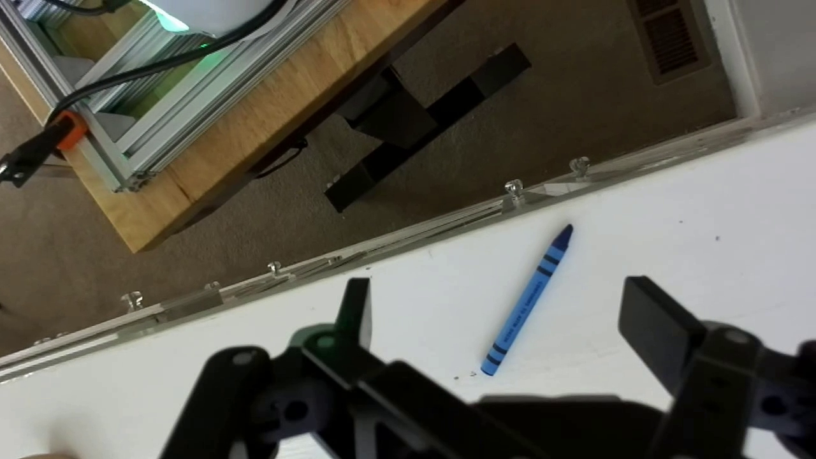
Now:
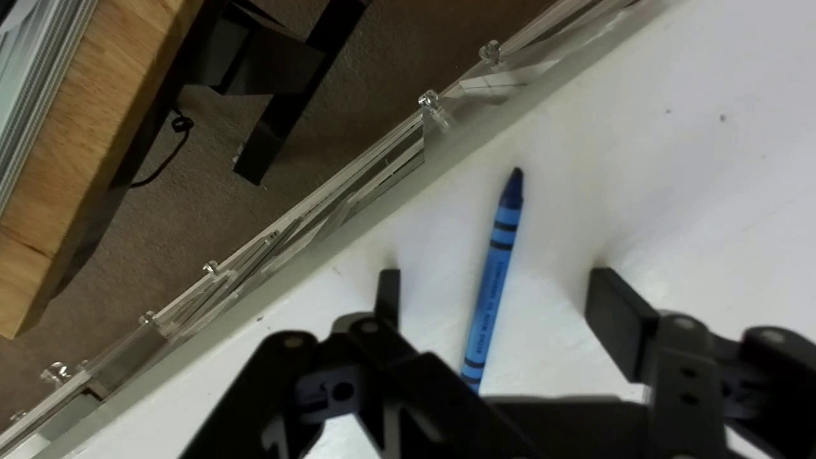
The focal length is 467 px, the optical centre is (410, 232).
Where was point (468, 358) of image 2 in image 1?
[496, 344]
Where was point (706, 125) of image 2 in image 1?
[706, 239]
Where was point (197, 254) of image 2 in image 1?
[264, 253]
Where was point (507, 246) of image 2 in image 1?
[549, 273]
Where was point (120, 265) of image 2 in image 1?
[199, 240]
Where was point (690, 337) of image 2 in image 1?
on the gripper
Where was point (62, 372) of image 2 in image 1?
[138, 301]
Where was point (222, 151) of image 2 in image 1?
[321, 175]
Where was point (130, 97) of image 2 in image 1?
[300, 108]
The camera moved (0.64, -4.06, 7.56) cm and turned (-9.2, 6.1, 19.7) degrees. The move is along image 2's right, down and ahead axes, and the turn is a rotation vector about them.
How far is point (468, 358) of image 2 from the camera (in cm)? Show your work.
Match in image 1: (496, 344)
Lens distortion: small
Corrected for the turn = (496, 344) rotated by (9.2, -6.1, -19.7) degrees = (464, 242)
Shift in y = 242 - 358 = -116 px
Pixels from centre = 242 - 232 = 10 px
Depth = (focal length · move down - pixels from centre · move ahead) / shift = (467 · (-4.06) - 10 · 7.56) / (-116) = (-1896.02 - 75.6) / (-116) = -1971.62 / (-116) = 17.0 cm
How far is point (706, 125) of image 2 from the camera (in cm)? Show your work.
Match in image 1: (706, 239)
Lens distortion: small
Corrected for the turn = (706, 239) rotated by (9.2, -6.1, -19.7) degrees = (621, 77)
Shift in x = 621 - 706 = -85 px
Pixels from centre = 621 - 410 = 211 px
Depth = (focal length · move right - pixels from centre · move ahead) / shift = (467 · 0.64 - 211 · 7.56) / (-85) = (298.88 - 1595.16) / (-85) = -1296.28 / (-85) = 15.3 cm
